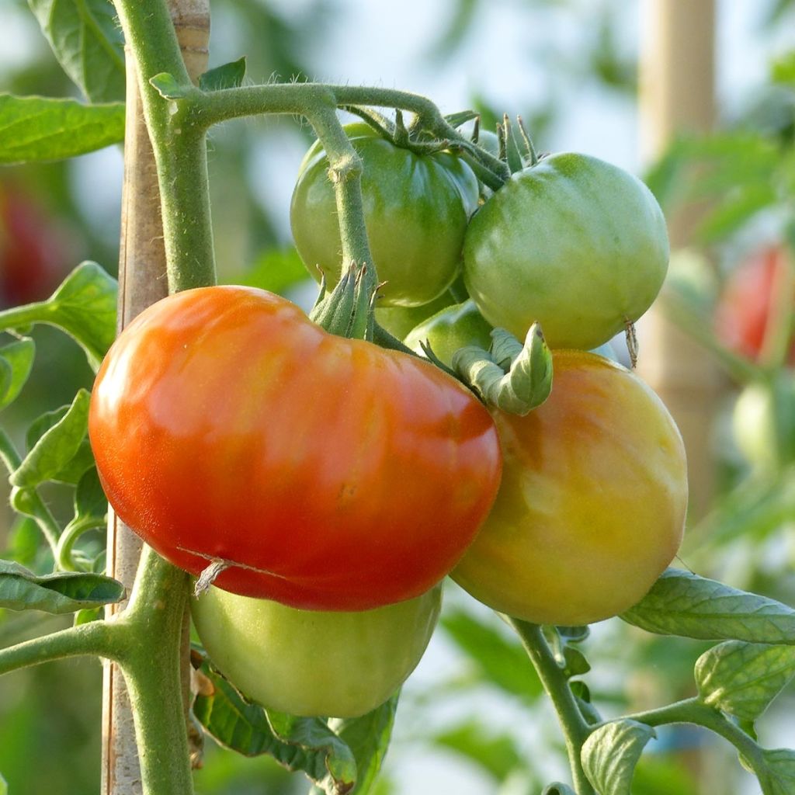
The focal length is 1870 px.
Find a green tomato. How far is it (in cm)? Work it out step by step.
Pixel: (315, 651)
Opposite edges: (203, 643), (422, 654)
Size in the image = √((422 − 203)² + (654 − 643)²) = 219 px
Actual size ≈ 5.2 cm
Distance from the camera = focal length × actual size ÷ size in the image = 1870 × 5.2 ÷ 219 = 44.4 cm
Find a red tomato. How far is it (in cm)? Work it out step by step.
Pixel: (289, 453)
Opposite edges: (98, 383), (480, 522)
Size in the image = √((480 − 98)² + (522 − 383)²) = 407 px
Actual size ≈ 8.5 cm
Distance from the camera = focal length × actual size ÷ size in the image = 1870 × 8.5 ÷ 407 = 39.1 cm
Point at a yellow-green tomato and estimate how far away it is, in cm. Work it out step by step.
Pixel: (581, 498)
Opposite edges: (535, 623), (630, 374)
Size in the image = √((630 − 535)² + (623 − 374)²) = 267 px
Actual size ≈ 6.2 cm
Distance from the camera = focal length × actual size ÷ size in the image = 1870 × 6.2 ÷ 267 = 43.4 cm
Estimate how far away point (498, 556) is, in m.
0.434
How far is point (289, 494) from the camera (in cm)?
38.4
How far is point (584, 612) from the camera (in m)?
0.437
